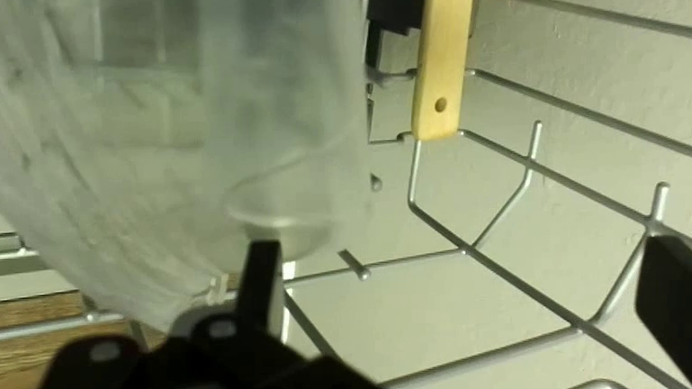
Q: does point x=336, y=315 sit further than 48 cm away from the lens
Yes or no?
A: yes
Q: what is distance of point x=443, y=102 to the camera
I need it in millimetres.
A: The camera is 321 mm from point x=443, y=102.
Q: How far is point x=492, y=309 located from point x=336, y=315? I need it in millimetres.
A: Roughly 274 mm.
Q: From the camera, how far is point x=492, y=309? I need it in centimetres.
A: About 57.1 cm from the camera.
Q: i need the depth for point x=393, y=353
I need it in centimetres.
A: Its depth is about 70.9 cm.
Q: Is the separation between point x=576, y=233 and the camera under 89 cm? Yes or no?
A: yes
